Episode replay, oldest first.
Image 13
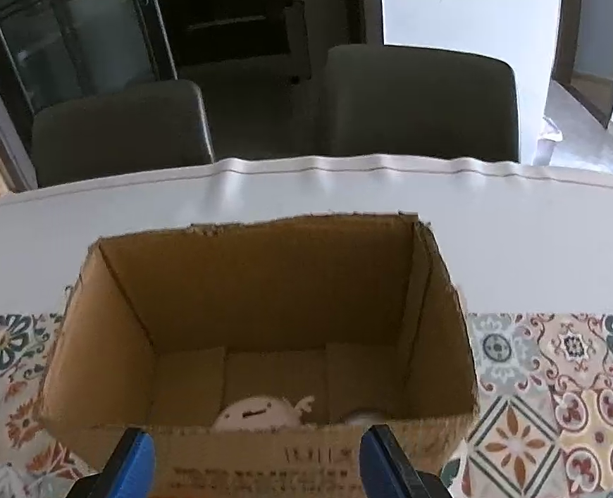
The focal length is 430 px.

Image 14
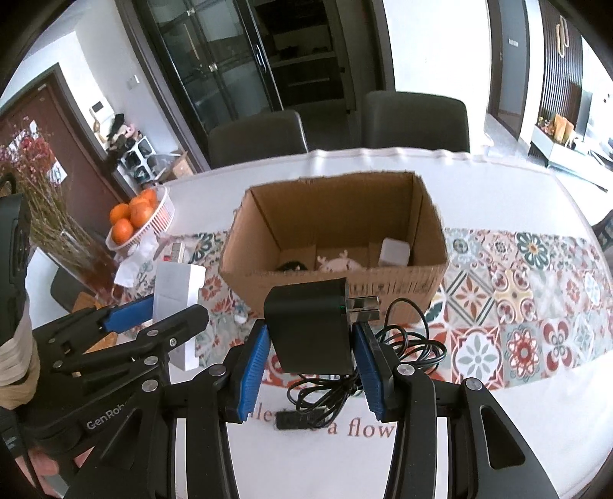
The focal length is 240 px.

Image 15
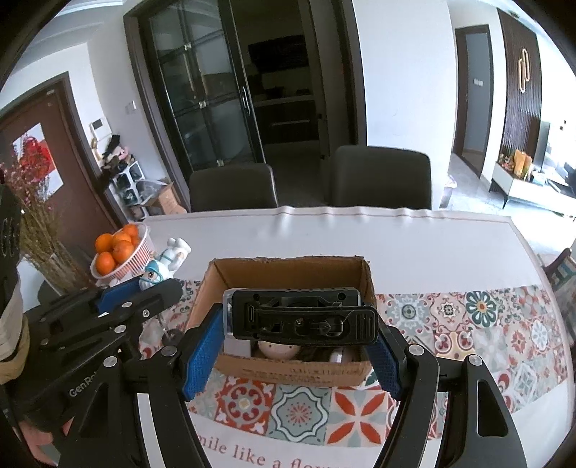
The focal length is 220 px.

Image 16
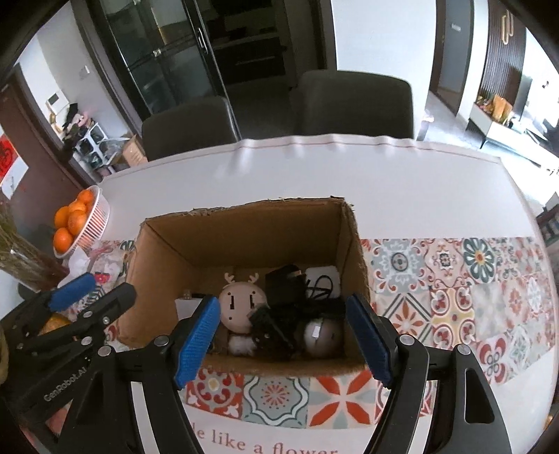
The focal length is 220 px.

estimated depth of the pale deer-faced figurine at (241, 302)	271 mm.
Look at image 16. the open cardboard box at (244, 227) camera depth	230 mm.
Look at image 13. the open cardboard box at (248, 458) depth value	202 mm.
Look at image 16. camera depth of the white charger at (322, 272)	273 mm.
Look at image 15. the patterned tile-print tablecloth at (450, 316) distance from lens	339 mm.
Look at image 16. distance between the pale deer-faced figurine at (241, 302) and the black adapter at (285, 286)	61 mm.
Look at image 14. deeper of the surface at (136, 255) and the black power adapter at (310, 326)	The surface at (136, 255).
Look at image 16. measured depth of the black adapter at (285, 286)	271 mm.
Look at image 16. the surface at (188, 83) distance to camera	1094 mm.
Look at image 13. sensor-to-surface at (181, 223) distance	554 mm.
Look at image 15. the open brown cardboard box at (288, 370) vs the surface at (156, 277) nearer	The surface at (156, 277).
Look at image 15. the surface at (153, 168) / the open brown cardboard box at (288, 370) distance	2010 mm.
